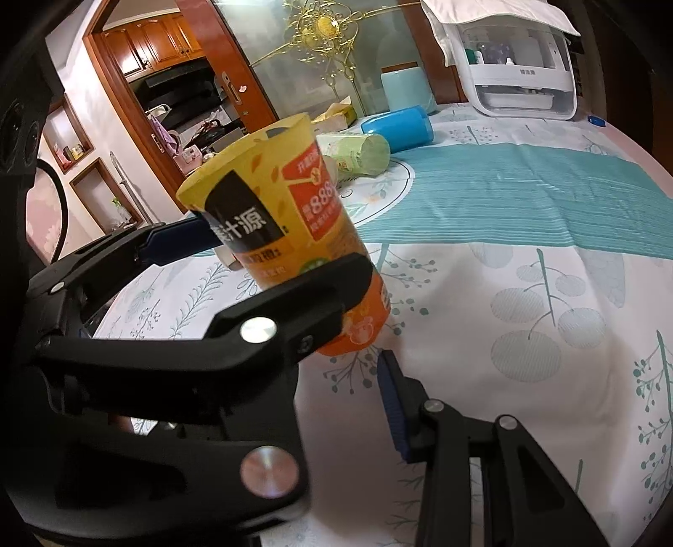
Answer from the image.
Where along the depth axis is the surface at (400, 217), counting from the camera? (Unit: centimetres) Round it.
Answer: 23 cm.
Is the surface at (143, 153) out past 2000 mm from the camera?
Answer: No.
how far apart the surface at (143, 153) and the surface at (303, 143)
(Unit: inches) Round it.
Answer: 61 in.
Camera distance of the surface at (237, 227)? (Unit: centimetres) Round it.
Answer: 8 cm.
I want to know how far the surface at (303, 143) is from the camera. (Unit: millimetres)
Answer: 79 mm.
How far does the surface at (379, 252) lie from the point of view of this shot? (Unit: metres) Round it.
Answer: 0.21 m.
